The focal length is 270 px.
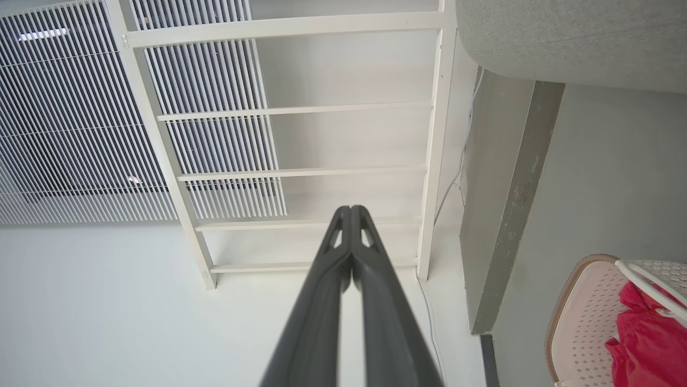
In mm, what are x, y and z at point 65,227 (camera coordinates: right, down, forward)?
(-1288, 177, 1135)

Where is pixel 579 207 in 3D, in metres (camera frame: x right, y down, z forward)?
(0.501, 0.039, 0.546)

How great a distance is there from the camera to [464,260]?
100.5cm

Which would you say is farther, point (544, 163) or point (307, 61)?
point (307, 61)

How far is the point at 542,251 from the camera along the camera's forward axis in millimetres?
665

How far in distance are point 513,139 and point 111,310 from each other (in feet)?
5.035

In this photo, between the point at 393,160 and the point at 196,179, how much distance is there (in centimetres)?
72.1

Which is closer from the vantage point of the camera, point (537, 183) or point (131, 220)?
point (537, 183)

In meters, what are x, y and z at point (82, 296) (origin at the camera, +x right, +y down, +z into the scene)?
(-1.091, 0.446, 1.023)

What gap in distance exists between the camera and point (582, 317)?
429 mm

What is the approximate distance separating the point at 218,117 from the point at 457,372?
1.177 m

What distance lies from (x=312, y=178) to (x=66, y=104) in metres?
0.923

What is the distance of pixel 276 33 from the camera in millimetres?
671

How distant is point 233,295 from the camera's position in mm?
1005

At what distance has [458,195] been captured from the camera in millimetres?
1085

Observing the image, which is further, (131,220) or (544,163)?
(131,220)

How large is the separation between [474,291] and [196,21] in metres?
1.219

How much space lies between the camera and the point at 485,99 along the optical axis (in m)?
0.795

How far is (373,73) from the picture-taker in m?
0.924

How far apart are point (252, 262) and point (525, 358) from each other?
0.966 m

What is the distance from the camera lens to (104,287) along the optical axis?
3.395 ft
